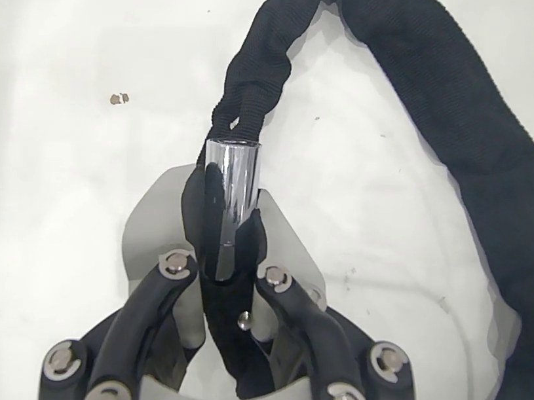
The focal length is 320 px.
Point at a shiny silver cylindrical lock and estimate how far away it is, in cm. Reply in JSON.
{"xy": [232, 163], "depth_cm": 10.3}
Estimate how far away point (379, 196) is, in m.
0.141
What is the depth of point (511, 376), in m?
0.121
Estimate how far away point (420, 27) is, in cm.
12.8
